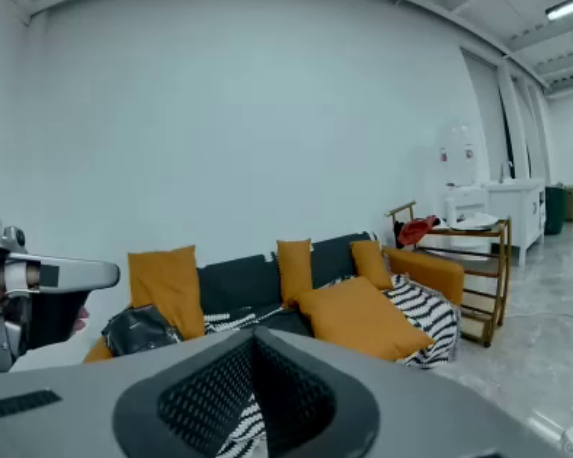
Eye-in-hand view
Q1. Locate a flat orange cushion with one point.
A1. 365,314

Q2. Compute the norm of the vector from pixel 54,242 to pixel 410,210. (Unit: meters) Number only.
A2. 2.40

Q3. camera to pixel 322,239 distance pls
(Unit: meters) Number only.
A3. 1.42

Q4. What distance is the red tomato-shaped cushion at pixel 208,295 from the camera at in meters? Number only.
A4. Not found.

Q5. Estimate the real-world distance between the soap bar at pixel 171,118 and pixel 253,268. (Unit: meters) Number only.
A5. No soap bar in this image.

